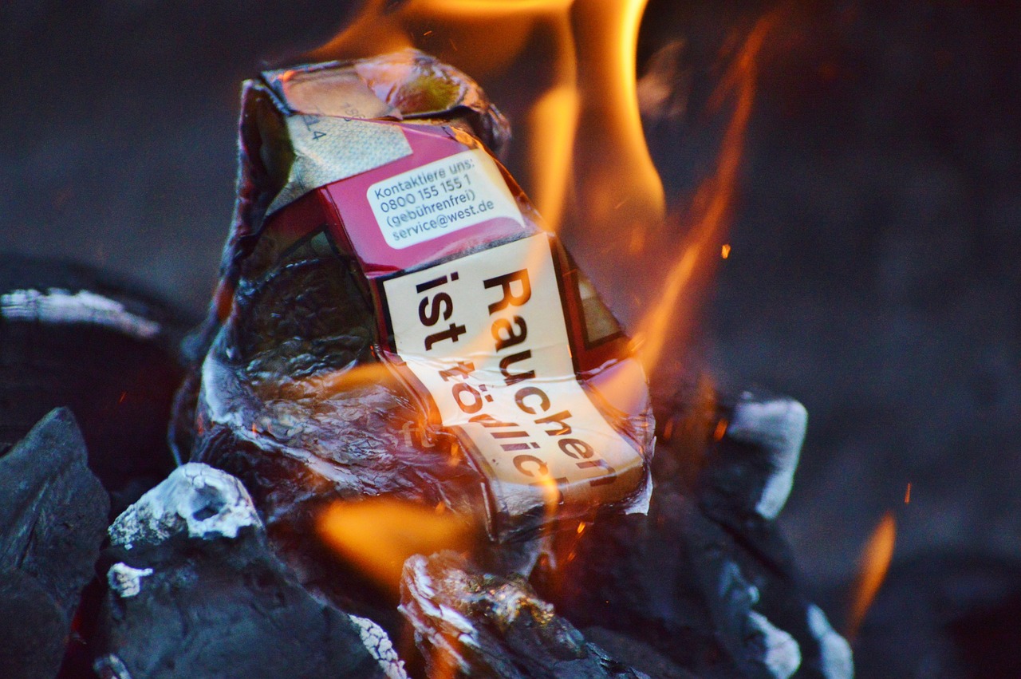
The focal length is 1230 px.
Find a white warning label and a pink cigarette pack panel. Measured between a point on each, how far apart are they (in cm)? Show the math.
White warning label: pixel (509, 373), depth ≈ 18.8 cm
Pink cigarette pack panel: pixel (427, 203), depth ≈ 18.6 cm
Offset across the image ≈ 2.8 cm
Depth offset = 18.8 − 18.6 = 0.2 cm
Total distance = √(offset across the image² + depth offset²) = √(2.8² + 0.2²) = 2.8 cm
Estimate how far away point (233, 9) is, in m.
0.233
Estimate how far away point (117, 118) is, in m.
0.230
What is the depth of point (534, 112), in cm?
25.1
